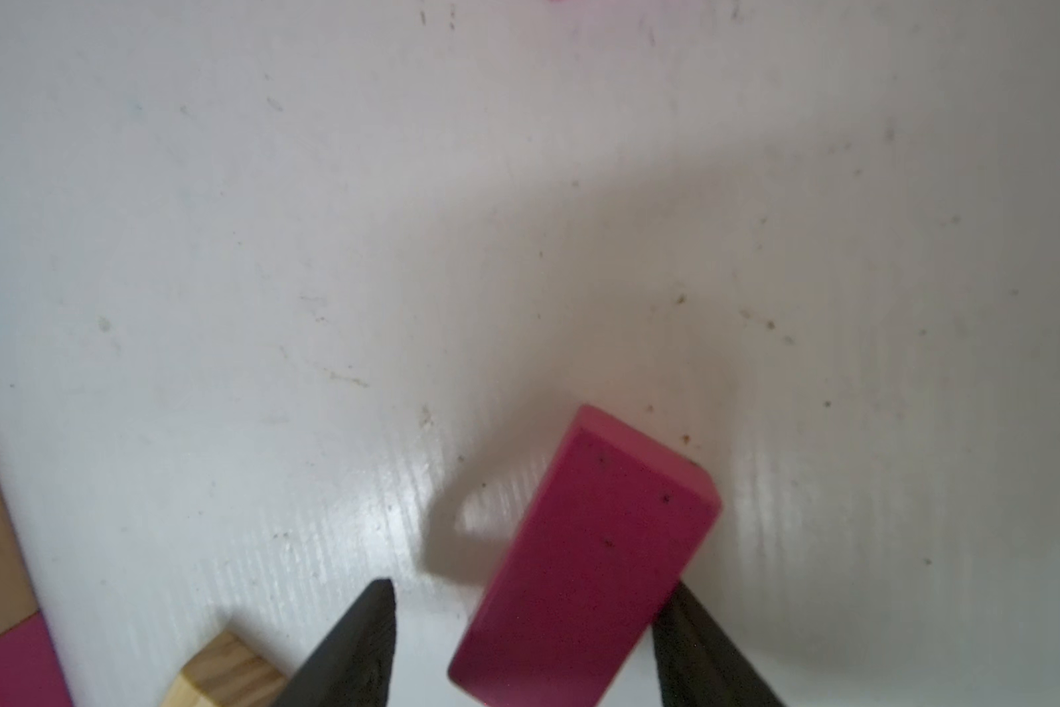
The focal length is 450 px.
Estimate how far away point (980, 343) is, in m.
0.087
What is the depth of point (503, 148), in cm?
9.2
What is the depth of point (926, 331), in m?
0.088
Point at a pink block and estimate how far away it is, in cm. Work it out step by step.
Pixel: (626, 506)
Edge pixels: (513, 543), (651, 621)
Apparent span = √((651 - 513)² + (621 - 543)²) = 159 px
Actual span ≈ 3.0 cm
Depth = focal length · actual span / apparent span = 450 · 3.0 / 159 = 8.5 cm
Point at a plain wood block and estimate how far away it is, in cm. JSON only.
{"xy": [224, 689], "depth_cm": 11.1}
